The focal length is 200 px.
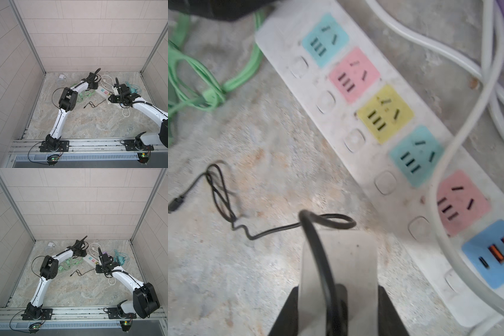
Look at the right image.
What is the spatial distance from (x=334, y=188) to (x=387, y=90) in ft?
0.315

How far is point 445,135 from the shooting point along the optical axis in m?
0.154

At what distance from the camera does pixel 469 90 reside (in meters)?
0.178

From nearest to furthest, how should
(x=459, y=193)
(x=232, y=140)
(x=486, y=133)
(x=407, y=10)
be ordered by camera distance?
(x=459, y=193), (x=486, y=133), (x=407, y=10), (x=232, y=140)

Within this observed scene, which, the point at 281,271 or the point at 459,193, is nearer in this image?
the point at 459,193

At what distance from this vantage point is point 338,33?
0.183 metres

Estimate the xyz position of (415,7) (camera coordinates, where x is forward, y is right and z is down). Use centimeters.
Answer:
(19.8, 7.5, -13.8)

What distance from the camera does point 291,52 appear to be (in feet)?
0.639

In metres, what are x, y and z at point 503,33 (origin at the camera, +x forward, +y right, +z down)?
(0.160, 0.129, -0.095)

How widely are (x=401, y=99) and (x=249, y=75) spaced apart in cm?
17.6

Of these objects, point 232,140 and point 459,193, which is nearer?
point 459,193

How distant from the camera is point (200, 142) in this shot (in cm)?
25.4

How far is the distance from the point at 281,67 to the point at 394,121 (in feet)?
0.381

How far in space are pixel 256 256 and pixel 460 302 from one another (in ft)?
0.653

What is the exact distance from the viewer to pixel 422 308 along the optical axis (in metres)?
0.170

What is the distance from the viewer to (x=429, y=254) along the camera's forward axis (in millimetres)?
146

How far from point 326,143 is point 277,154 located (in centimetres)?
5.7

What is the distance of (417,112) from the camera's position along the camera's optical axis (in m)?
0.160

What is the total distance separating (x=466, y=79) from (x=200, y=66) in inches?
10.86

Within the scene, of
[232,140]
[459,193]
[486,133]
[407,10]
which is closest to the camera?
[459,193]

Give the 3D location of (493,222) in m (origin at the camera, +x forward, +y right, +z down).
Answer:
(0.138, 0.112, 0.037)

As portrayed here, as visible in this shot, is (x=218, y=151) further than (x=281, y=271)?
Yes

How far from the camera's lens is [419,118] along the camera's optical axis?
0.159 m
